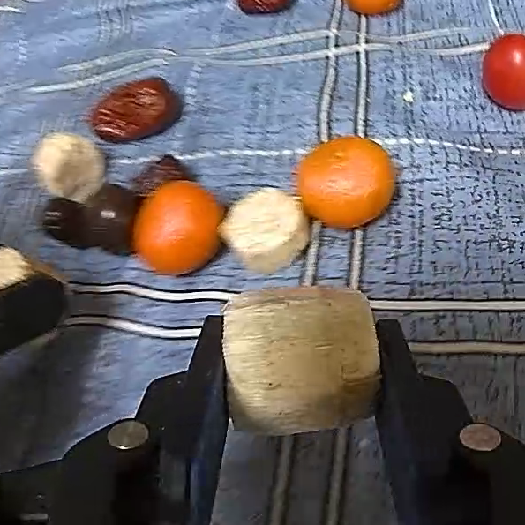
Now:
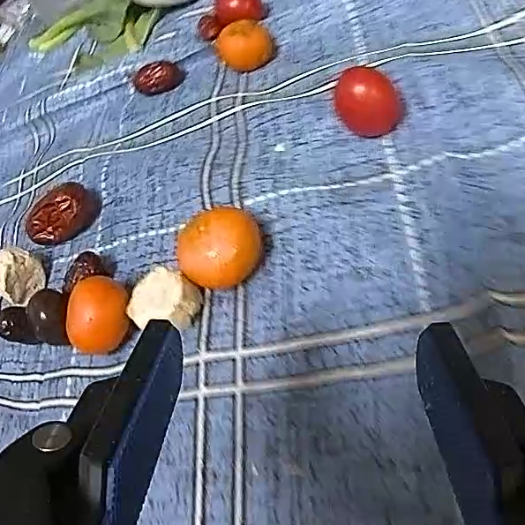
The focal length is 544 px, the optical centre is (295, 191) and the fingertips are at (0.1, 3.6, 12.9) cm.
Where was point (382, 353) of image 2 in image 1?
[523, 331]
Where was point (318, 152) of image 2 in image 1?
[452, 111]
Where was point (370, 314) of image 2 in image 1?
[510, 287]
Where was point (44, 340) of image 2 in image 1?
[97, 244]
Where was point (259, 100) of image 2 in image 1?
[386, 45]
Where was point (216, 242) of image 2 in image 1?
[354, 173]
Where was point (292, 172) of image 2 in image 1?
[424, 124]
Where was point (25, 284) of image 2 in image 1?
[79, 177]
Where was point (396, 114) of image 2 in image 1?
out of view
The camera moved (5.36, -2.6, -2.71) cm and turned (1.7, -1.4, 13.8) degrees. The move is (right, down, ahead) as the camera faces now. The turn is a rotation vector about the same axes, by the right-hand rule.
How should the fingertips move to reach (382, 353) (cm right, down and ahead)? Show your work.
Same point in image 1: (523, 331)
Lens distortion: too large to triangulate
Depth by eye ≈ 17.8 cm
Right of the camera ≈ 3.0 cm
Down from the camera ≈ 5.5 cm
Offset = (right, down, depth) - fingertips = (3.0, 5.5, 17.8) - (0.1, 3.6, 12.9) = (2.9, 1.9, 4.9) cm
Is that point where the fingertips would close? no
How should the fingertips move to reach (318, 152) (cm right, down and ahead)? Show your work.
Same point in image 1: (452, 111)
Lens distortion: small
With the camera's turn undone = (452, 111) rotated by (-1.7, 1.4, -13.8) degrees = (444, 90)
Parallax in x = 444 - 318 = 126 px
Pixels from centre = 444 - 295 = 149 px
Depth = (focal length · move right - pixels from centre · move ahead) / parallax = (544 · 5.36 - 149 · (-2.71)) / 126 = (2915.84 - (-403.79)) / 126 = 3319.63 / 126 = 26.3 cm
Right of the camera = (x - centre x) · depth / focal length = (318 - 295) · 26.3 / 544 = 1.1 cm
Down from the camera = (y - centre y) · depth / focal length = (152 - 191) · 26.3 / 544 = -1.9 cm
Offset = (right, down, depth) - fingertips = (1.1, -1.9, 26.3) - (0.1, 3.6, 12.9) = (1.0, -5.5, 13.4) cm
Is that point where the fingertips would close? no
